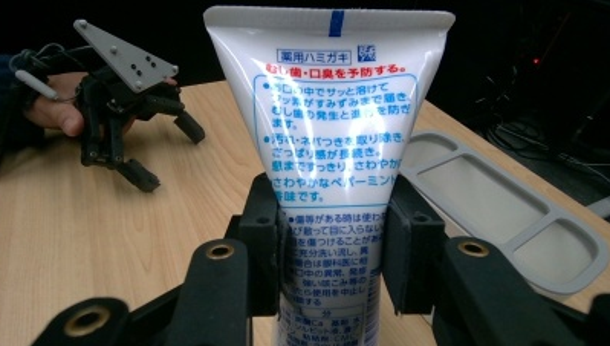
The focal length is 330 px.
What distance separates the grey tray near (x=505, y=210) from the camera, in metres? approximately 0.260 m
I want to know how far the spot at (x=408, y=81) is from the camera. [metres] approximately 0.077 m
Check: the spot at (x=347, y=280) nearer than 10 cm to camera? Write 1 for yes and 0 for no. 1
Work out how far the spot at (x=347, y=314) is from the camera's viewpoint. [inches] approximately 3.4 in
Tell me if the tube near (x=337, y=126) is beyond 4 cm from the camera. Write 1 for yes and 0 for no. 1
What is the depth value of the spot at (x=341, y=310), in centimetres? approximately 8.5 cm
